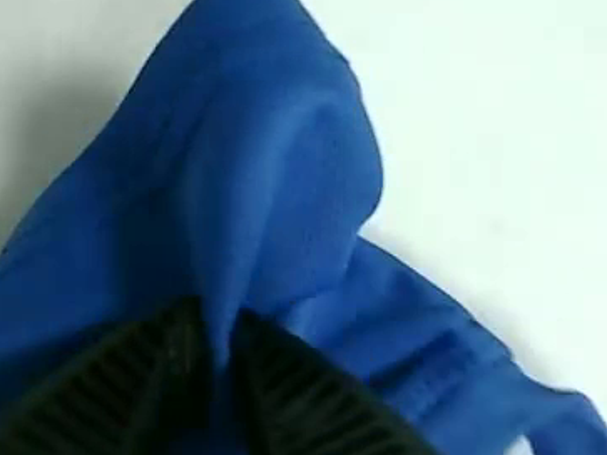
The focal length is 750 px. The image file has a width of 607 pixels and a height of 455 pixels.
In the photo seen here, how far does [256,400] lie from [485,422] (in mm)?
66

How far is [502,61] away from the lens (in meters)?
0.186

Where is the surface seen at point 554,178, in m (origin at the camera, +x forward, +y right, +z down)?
(0.183, 0.059, -0.012)

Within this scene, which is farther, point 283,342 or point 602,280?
point 602,280

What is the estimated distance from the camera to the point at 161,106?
13.9 cm

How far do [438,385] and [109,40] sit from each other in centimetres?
10.4

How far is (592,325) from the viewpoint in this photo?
0.180m

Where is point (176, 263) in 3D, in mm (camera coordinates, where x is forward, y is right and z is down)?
(140, -24, 7)

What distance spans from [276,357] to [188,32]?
6.1 centimetres

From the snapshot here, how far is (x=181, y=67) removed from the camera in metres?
0.137

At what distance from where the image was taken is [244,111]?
0.130 meters

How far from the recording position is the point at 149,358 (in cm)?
11.6

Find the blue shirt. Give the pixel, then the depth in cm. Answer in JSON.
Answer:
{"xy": [253, 164], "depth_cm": 13.0}

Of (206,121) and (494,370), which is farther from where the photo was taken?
(494,370)

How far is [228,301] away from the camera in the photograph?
134 millimetres

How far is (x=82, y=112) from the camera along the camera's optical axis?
166 millimetres

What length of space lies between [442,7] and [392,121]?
32 mm
